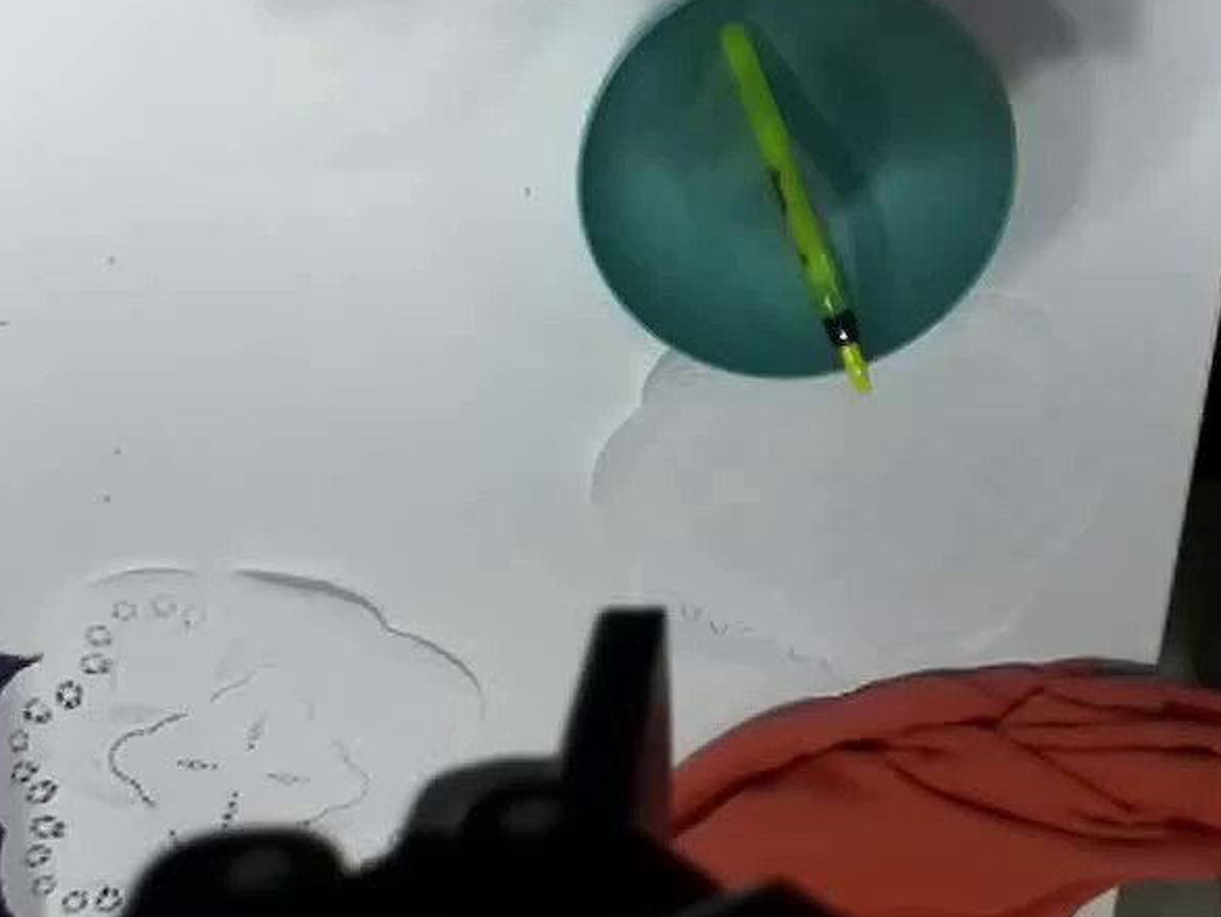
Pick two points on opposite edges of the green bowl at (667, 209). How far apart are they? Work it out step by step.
Actual size ≈ 17.5 cm
Opposite edges: (617, 57), (974, 284)
Apparent size = √((974 − 617)² + (284 − 57)²) = 423 px
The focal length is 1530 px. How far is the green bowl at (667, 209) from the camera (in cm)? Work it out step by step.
Depth = focal length × actual size / apparent size = 1530 × 17.5 / 423 = 63.3 cm
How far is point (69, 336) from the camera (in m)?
0.646
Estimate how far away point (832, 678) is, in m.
0.817
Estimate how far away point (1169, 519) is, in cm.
79.7
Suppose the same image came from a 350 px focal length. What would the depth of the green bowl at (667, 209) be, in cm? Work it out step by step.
Depth = focal length × actual size / apparent size = 350 × 17.5 / 423 = 14.5 cm
